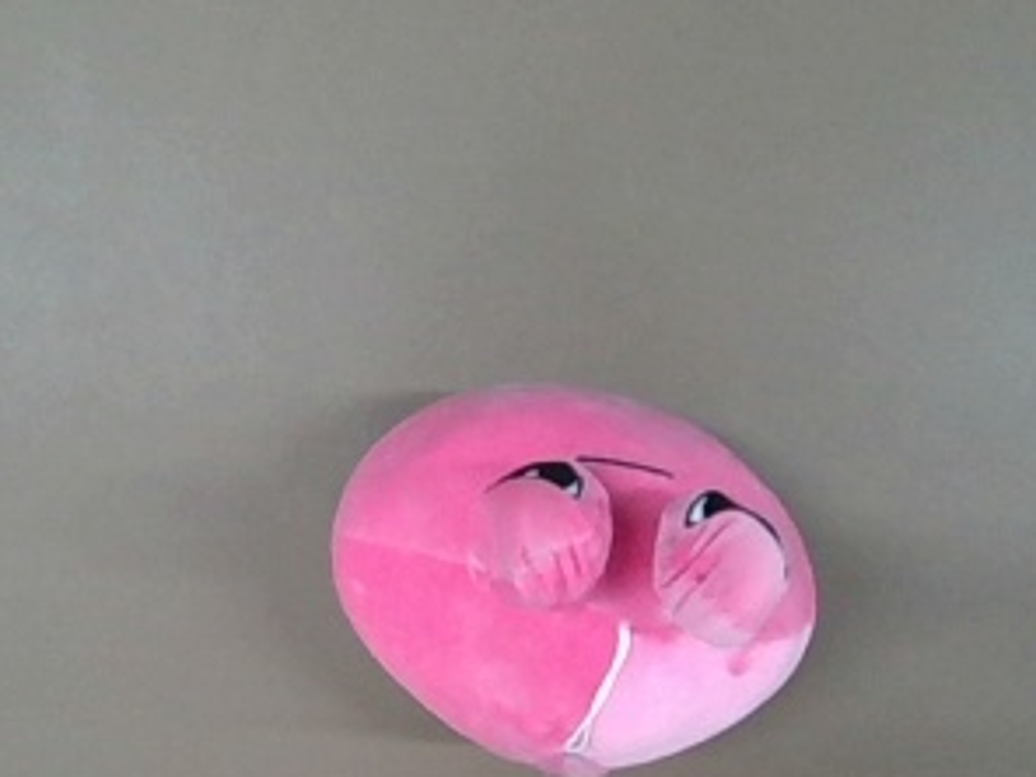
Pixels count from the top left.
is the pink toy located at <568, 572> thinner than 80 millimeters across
No
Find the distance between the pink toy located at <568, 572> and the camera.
About 426 millimeters
